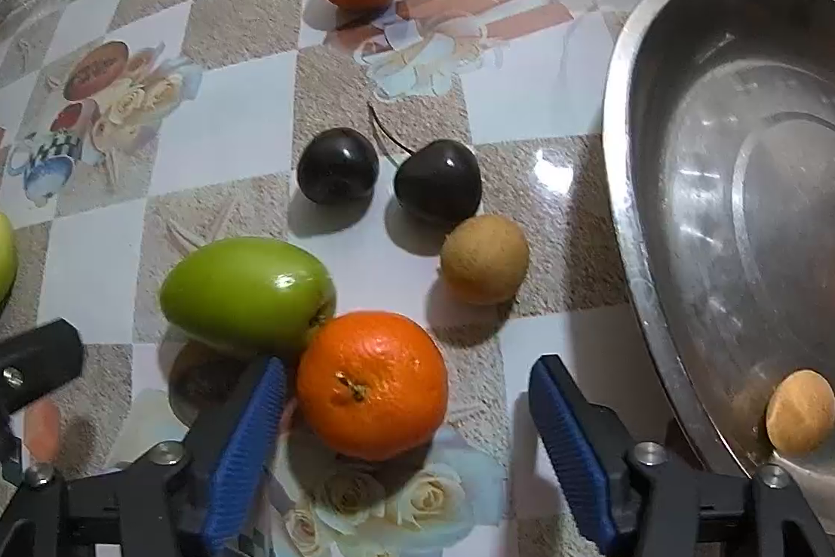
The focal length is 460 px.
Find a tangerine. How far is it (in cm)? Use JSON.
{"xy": [373, 373], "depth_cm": 10.6}
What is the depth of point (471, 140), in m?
0.160
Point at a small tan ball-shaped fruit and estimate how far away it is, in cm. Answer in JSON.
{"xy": [486, 253], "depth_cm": 12.2}
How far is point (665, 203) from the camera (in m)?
0.137
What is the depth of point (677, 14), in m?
0.135
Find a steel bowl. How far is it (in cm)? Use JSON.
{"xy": [767, 131], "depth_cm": 14.3}
